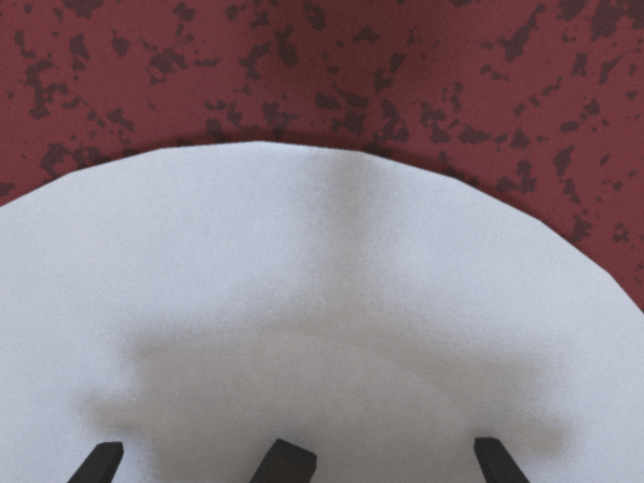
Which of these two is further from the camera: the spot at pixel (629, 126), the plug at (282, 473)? The farther one is the plug at (282, 473).
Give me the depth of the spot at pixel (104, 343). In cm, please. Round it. It's roughly 13cm from the lens.
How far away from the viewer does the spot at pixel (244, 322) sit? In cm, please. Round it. Looks like 13cm.
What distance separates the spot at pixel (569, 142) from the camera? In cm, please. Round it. About 12cm.
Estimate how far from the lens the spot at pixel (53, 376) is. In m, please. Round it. Around 0.13m.
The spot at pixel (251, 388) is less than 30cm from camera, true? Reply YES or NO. YES
